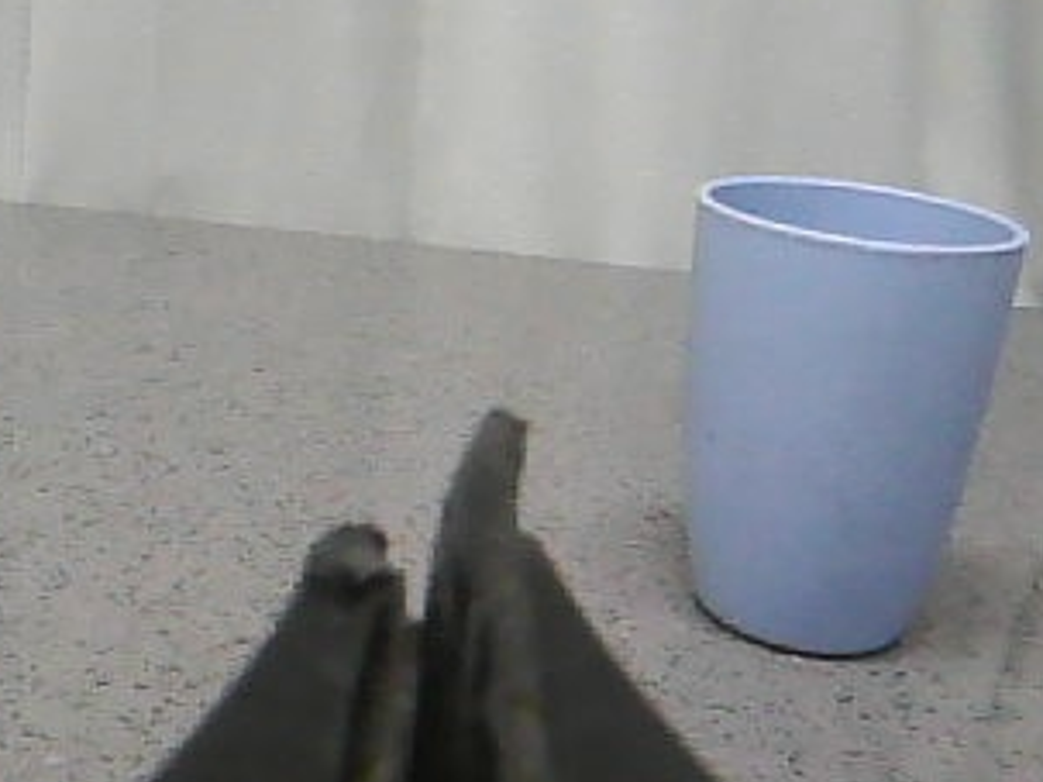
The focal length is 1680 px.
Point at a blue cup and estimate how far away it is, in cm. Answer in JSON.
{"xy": [845, 304], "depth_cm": 37.8}
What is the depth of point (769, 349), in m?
0.390
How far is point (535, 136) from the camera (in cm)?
79.5
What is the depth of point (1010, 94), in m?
0.781
